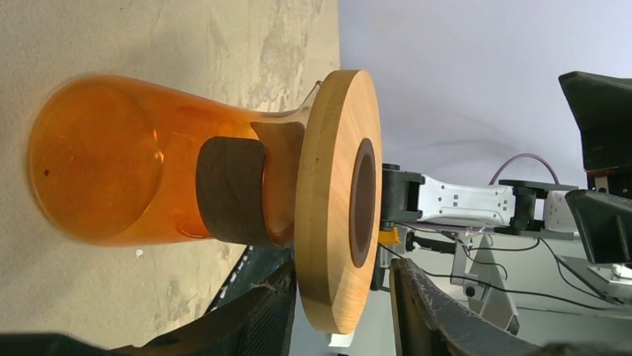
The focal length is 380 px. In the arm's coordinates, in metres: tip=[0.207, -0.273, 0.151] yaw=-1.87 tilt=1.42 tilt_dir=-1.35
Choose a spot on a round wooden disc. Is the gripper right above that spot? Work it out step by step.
Round wooden disc: pixel (338, 190)
Going straight down, the gripper lands at: (346, 266)
Gap right in the picture ≈ -0.007 m
Gap up in the picture ≈ 0.032 m
Picture right, in the arm's axes = (cos(yaw), sin(yaw)) = (cos(-1.87), sin(-1.87)) = (-0.295, -0.956)
Picture up, in the arm's axes = (-sin(yaw), cos(yaw)) = (0.956, -0.295)
Move = gap right · picture right + gap up · picture up = -0.007 · (-0.295, -0.956) + 0.032 · (0.956, -0.295) = (0.033, -0.003) m
Target = tip + move = (0.207, -0.273) + (0.033, -0.003) = (0.240, -0.276) m
Distance to move = √(0.033² + (-0.003)²) = 0.033 m
Lined up (within 0.02 m)? 0.033 ≥ 0.02, so no
